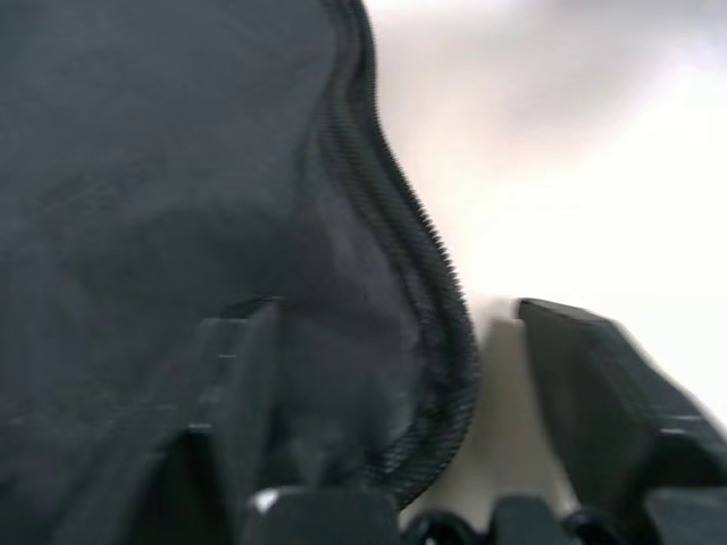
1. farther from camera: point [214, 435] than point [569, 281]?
nope
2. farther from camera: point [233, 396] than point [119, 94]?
nope
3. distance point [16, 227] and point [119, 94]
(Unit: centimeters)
~5.8 cm
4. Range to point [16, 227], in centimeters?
~11.2 cm
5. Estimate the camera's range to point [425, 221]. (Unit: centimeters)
~11.4 cm
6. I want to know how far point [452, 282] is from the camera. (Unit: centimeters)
~10.3 cm
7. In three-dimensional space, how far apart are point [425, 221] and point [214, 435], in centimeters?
~7.5 cm
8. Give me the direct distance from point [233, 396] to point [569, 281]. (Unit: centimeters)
~8.8 cm
